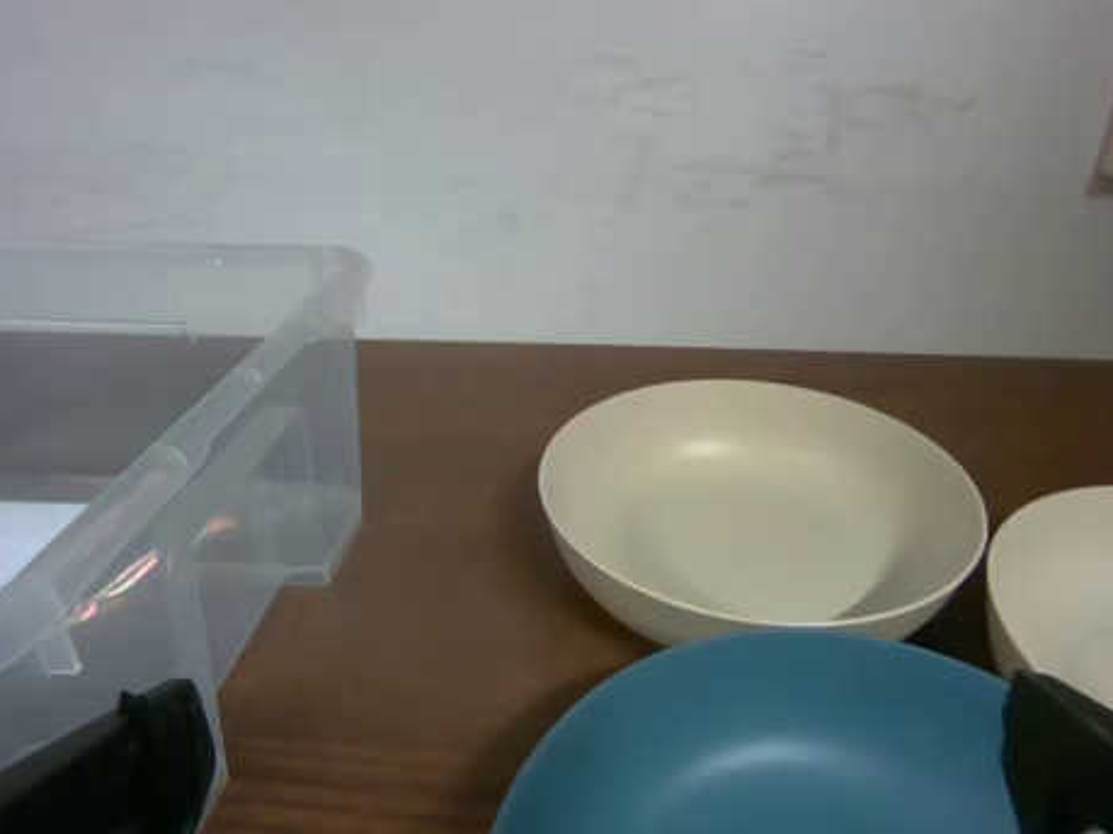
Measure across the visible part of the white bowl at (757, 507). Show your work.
True size ≈ 19.1 cm
Edge pixels: (549, 513), (983, 508)
Size in pixels = √((983 - 549)² + (513 - 508)²) = 434 px
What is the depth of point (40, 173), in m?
0.58
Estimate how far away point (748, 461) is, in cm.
44.5
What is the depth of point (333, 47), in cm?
53.2
